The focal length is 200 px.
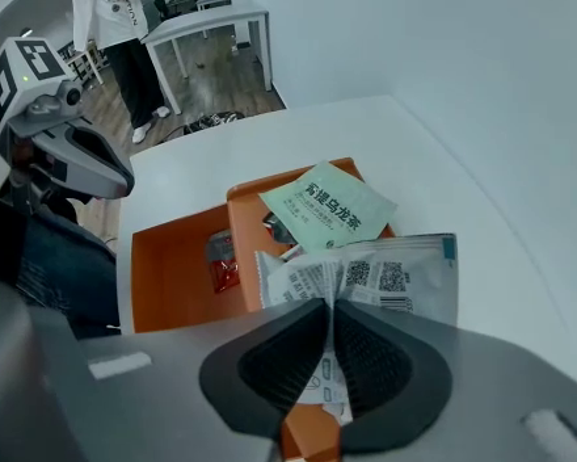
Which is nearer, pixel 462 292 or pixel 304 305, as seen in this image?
pixel 304 305

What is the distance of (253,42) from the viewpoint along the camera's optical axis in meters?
1.76

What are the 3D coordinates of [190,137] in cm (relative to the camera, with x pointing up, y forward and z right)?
(17.1, 35.0, -19.4)

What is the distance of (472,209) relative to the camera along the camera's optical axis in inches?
9.51

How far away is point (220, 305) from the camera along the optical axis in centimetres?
22.3

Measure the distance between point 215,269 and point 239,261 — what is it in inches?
3.01

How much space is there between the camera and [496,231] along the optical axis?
221mm

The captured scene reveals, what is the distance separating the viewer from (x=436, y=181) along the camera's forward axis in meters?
0.27

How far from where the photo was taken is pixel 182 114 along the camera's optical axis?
1.66 meters

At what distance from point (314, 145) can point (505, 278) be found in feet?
1.28

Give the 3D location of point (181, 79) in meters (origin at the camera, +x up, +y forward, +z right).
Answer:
(1.781, 1.984, -1.429)

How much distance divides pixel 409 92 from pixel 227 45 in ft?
11.35

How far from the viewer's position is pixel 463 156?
0.870 ft

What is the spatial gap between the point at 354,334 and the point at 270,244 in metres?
0.11

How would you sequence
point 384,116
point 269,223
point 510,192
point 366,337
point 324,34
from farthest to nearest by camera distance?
point 324,34, point 384,116, point 510,192, point 269,223, point 366,337

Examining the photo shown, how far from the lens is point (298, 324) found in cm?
9.1

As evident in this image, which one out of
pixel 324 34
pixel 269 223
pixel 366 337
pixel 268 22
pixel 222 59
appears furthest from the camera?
pixel 222 59

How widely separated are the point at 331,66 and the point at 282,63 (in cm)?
79.5

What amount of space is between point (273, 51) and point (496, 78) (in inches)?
65.61

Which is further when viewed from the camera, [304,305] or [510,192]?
[510,192]

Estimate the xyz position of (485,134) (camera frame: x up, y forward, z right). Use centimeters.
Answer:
(15.7, 20.3, 32.6)

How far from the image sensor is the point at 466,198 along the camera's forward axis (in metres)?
0.25
